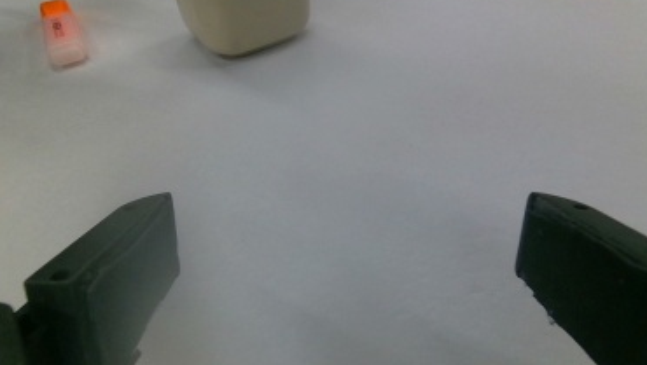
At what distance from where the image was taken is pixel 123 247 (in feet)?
0.22

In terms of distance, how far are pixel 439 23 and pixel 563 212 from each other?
0.794ft

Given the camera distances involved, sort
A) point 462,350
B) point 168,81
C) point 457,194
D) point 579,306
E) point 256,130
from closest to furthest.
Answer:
1. point 579,306
2. point 462,350
3. point 457,194
4. point 256,130
5. point 168,81

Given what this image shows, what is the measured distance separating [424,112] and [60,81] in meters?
0.24

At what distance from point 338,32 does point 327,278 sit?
0.673 feet

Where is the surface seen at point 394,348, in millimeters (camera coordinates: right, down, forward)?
(23, 53, 122)

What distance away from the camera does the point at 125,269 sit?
67 mm

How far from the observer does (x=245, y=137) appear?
20.2 cm

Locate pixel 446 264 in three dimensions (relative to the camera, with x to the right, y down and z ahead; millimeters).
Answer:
(46, 31, 143)

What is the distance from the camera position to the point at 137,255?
0.07 meters

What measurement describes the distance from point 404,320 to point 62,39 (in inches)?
11.83

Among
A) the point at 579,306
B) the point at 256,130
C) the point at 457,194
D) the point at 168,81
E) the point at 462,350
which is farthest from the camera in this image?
the point at 168,81

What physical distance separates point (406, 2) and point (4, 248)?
0.31m

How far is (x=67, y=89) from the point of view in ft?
0.81

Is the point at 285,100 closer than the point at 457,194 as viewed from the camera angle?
No

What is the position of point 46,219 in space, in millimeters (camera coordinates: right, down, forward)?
(-127, 17, 169)

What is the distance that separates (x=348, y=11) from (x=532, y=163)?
7.88 inches

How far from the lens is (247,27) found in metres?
0.25

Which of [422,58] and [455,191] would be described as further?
[422,58]

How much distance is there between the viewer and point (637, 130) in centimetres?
18.9

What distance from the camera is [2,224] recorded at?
16.8 centimetres

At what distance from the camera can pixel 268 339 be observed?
12.6 cm

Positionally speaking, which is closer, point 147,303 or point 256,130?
point 147,303
